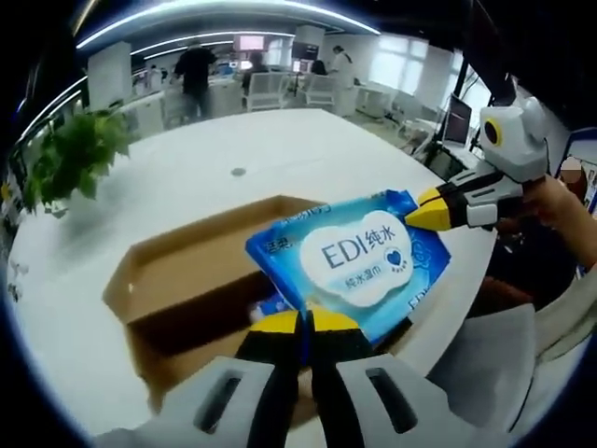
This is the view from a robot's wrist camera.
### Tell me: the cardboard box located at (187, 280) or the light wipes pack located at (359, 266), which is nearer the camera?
The light wipes pack

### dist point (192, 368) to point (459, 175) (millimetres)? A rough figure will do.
411 mm

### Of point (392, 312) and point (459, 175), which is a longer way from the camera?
Point (459, 175)

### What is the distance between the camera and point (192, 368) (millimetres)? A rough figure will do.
176 mm

